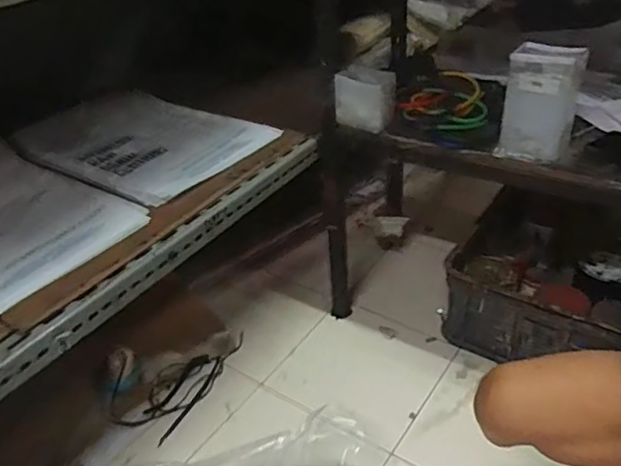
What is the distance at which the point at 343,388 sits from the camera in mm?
1134

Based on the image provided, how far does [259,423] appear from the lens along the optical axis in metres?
1.075

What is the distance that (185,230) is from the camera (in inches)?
33.91

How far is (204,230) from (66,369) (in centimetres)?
42.3

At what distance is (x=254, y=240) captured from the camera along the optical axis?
1537mm

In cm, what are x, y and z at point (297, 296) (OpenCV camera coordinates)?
(-3.1, 14.8, 134.6)

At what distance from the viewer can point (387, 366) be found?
46.23 inches

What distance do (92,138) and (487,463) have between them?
919 mm

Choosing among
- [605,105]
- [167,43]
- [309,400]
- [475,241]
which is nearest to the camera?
[605,105]

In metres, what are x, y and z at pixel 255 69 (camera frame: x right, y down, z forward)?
(-0.156, -0.466, 1.645)

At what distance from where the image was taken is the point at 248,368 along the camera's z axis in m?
1.180

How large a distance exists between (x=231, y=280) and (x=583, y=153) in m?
0.836

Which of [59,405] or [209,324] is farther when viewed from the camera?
[209,324]

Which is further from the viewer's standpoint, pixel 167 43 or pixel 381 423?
pixel 167 43

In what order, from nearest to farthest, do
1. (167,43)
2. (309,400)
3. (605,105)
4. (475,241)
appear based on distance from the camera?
(605,105)
(309,400)
(475,241)
(167,43)

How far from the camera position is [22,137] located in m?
1.074

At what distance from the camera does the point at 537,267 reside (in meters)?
1.242

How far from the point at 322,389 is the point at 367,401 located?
91mm

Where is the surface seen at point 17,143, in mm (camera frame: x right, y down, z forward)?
(-532, -162, 1046)

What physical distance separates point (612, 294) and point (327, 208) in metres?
0.587

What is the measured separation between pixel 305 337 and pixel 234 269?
11.81 inches

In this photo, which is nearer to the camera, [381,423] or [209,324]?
[381,423]

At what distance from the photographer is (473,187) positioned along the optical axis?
1596 mm
